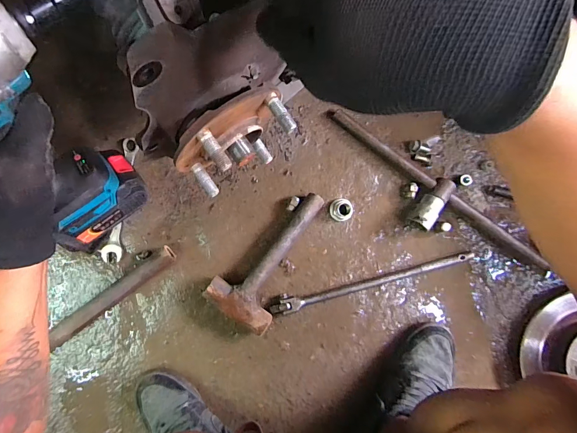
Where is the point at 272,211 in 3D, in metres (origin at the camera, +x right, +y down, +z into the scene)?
(-0.033, -0.009, 0.630)

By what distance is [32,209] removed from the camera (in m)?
0.252

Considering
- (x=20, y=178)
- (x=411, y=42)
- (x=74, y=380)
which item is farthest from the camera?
(x=74, y=380)

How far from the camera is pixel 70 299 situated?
22.49 inches

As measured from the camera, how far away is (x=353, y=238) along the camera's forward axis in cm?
64.5

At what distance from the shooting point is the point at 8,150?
0.781ft

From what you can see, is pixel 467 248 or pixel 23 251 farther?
pixel 467 248

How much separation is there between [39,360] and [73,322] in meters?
0.322

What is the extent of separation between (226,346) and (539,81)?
0.591 m

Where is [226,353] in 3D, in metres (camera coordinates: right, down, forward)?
(-0.114, 0.249, 0.609)

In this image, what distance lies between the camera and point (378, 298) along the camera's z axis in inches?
25.31

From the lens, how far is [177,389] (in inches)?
22.43

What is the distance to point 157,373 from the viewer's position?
0.571 m

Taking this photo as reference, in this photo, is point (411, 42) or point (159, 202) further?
point (159, 202)

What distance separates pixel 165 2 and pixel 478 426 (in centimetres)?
41.0

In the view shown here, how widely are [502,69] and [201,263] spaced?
546 millimetres

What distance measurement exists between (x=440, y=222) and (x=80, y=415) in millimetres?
741

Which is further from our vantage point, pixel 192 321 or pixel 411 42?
pixel 192 321

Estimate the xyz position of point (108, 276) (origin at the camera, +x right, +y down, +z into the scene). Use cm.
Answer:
(-33.2, 11.1, 59.0)

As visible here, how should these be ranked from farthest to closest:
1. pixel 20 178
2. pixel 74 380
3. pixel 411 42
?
1. pixel 74 380
2. pixel 20 178
3. pixel 411 42

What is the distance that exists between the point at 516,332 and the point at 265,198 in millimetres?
512

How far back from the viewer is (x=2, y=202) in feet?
0.780

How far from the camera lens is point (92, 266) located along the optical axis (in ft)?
1.927
